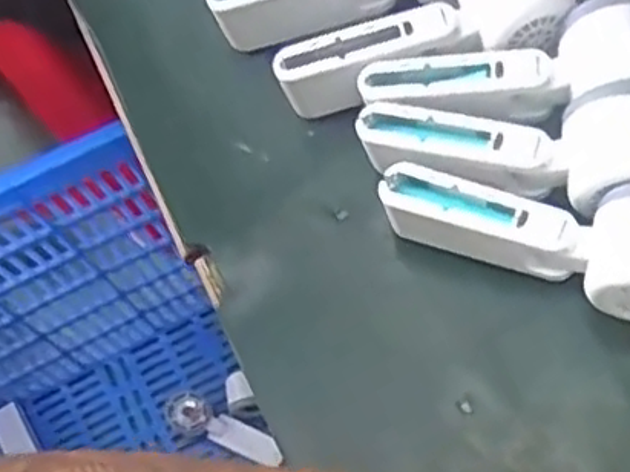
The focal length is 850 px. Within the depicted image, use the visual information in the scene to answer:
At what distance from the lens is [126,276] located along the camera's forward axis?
117.7 centimetres

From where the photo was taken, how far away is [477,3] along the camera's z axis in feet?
1.584

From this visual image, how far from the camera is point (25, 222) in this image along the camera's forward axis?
102.7 centimetres

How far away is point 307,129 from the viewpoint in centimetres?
51.2

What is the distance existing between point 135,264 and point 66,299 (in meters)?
0.097

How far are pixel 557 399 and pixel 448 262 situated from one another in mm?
97

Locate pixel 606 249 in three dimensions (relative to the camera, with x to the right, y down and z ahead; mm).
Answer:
(141, 5, 403)

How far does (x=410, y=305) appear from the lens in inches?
18.95

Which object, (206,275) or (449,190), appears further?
(206,275)

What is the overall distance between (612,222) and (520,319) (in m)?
0.080

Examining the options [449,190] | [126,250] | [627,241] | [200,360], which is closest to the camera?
[627,241]

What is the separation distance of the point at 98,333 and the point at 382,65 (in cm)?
86.7

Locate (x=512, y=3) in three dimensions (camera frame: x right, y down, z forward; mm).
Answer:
(104, -121, 456)

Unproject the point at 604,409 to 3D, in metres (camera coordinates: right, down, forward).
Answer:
(0.155, 0.093, 0.435)

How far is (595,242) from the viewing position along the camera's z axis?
40.8cm

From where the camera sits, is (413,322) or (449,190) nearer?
(449,190)

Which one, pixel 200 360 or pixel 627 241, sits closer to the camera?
pixel 627 241

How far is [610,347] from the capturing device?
0.435 metres

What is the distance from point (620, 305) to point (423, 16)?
19.3cm

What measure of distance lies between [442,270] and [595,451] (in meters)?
0.131

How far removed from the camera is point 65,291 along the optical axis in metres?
1.153

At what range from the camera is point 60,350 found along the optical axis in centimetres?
124.2

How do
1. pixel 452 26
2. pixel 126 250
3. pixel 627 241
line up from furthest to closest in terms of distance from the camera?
pixel 126 250 → pixel 452 26 → pixel 627 241
